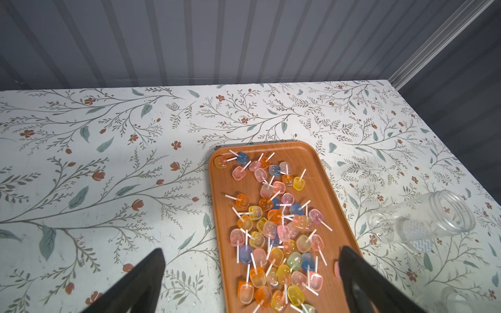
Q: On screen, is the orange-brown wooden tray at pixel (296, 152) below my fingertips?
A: no
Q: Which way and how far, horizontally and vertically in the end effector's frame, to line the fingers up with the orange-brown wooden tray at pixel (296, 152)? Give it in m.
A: 0.10 m to the right, 0.07 m down
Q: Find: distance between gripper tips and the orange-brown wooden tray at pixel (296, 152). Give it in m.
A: roughly 0.29 m
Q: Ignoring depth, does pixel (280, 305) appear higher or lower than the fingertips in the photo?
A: lower
